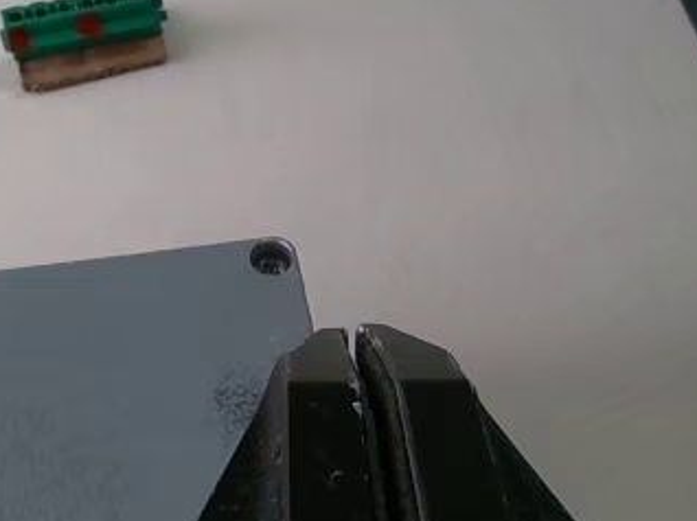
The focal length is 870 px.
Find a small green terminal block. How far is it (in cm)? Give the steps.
Location: (101, 33)
Edge pixels: (9, 53), (165, 17)
Apparent size = √((165 - 9)² + (53 - 17)²) = 160 px
True size ≈ 4.7 cm
Distance from the camera = focal length · true size / apparent size = 870 · 4.7 / 160 = 25.6 cm
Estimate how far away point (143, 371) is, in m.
0.15
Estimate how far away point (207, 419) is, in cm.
14.2
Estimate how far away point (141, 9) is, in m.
0.25
